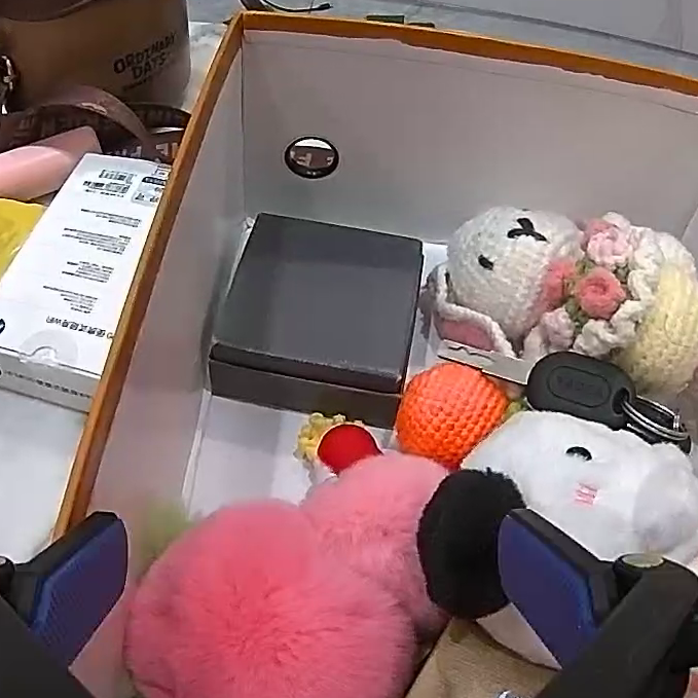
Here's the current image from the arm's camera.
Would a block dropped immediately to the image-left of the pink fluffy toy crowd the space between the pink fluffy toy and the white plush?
No.
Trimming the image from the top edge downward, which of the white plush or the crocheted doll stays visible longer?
The white plush.
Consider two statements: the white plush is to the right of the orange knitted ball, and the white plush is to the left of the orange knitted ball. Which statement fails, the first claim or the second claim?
The second claim.
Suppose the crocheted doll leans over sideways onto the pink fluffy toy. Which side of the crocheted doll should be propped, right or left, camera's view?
Left.
